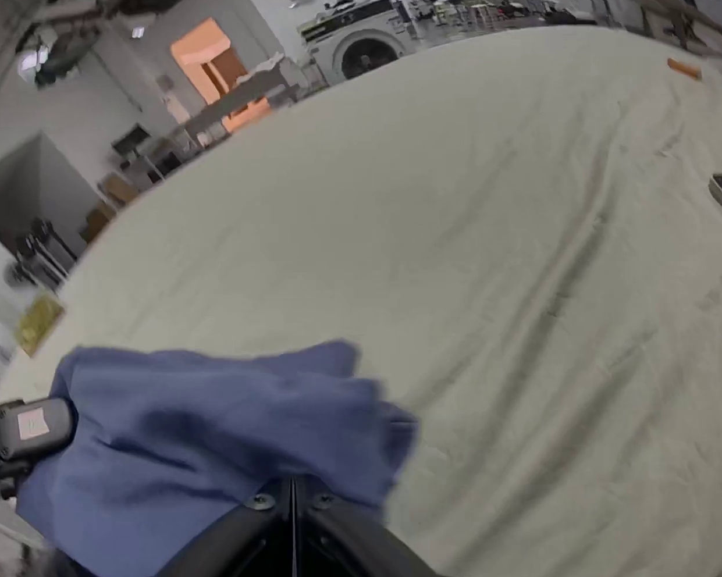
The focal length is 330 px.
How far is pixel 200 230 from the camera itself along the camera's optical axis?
0.44m

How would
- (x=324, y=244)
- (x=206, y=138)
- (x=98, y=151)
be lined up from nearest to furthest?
(x=324, y=244)
(x=98, y=151)
(x=206, y=138)

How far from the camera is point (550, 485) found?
102mm

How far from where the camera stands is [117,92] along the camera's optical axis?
15.761 feet

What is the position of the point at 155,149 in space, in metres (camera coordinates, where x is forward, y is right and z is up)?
(5.103, -3.698, 2.799)

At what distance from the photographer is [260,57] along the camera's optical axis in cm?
546.8

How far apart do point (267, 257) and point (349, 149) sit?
205mm

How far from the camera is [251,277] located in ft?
0.93

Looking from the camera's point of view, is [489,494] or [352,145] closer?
[489,494]

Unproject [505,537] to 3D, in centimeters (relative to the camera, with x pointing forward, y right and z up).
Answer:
(9.6, 6.1, -9.0)

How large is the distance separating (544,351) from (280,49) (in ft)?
23.93

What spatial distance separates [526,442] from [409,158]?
11.17 inches

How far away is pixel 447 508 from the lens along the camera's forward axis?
11.2 cm

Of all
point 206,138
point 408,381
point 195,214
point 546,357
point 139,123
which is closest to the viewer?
point 546,357

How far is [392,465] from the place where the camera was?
0.11 metres

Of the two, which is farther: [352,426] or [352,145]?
[352,145]

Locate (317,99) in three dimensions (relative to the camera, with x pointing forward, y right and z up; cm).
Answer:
(82.8, -9.6, 52.6)

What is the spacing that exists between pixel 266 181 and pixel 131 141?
6.29 meters

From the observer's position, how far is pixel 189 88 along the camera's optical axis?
5.59 meters

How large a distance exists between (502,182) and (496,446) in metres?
0.20

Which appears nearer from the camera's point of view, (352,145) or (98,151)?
(352,145)

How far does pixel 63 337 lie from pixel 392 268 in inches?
25.00

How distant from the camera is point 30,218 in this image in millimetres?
4090
